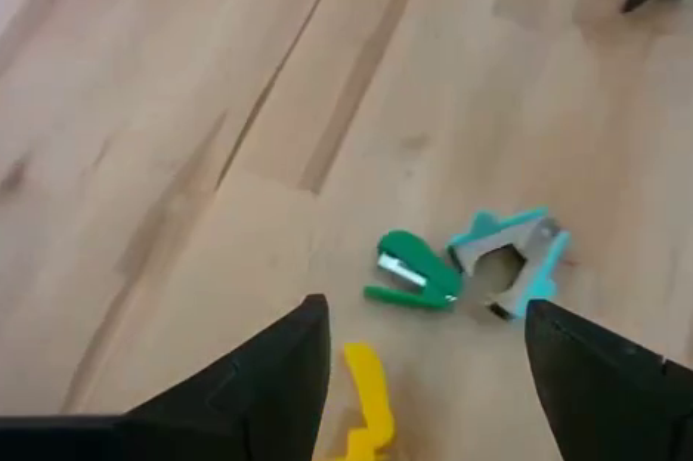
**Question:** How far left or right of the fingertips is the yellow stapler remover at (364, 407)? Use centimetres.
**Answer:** Left by 2.0cm.

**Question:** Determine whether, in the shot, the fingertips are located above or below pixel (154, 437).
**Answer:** Above.

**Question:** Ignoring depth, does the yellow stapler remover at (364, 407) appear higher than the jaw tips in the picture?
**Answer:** No.

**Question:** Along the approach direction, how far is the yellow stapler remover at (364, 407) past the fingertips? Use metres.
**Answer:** 0.075m.

